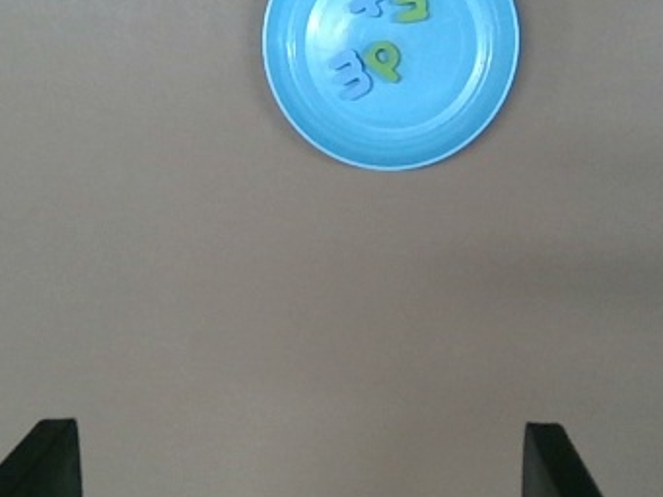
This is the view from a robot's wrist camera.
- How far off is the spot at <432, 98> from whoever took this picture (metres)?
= 0.598
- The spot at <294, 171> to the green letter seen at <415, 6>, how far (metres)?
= 0.167
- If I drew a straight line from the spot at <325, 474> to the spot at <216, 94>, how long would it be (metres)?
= 0.353
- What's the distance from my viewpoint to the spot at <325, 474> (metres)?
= 0.699
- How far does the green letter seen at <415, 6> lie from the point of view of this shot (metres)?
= 0.580
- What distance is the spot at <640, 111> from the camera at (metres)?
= 0.598
